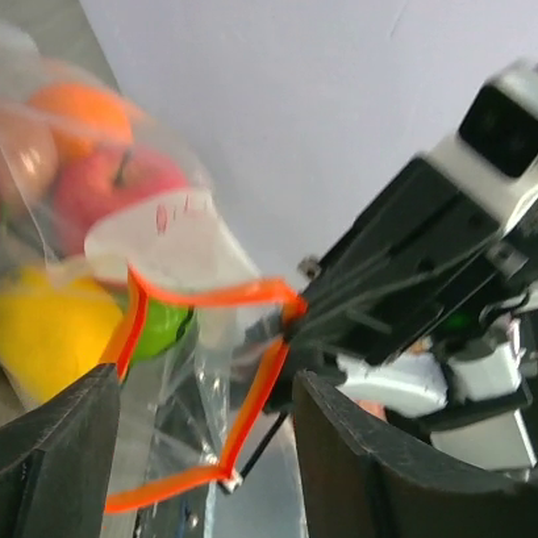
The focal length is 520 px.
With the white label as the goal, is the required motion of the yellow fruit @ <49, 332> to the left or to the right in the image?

right

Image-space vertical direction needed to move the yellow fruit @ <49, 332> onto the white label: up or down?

up

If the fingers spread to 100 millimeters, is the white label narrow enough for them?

yep

